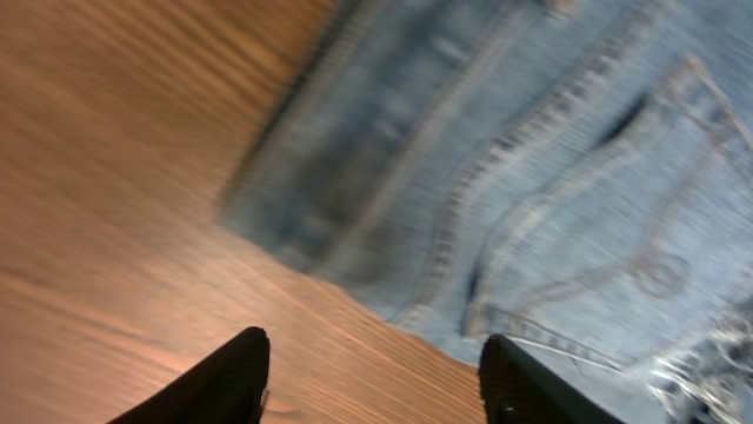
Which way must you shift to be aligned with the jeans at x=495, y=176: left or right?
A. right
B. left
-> A. right
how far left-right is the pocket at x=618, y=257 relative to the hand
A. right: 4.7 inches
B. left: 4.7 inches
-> A. right: 4.7 inches
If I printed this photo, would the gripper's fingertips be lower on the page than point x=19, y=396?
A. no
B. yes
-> A. no
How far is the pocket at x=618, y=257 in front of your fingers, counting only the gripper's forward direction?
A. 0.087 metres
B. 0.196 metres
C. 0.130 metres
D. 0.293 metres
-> A. 0.087 metres
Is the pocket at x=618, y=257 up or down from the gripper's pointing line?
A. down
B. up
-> A. down
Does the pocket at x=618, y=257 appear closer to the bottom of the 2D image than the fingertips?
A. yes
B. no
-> B. no
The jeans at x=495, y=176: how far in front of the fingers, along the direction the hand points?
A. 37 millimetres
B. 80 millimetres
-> B. 80 millimetres
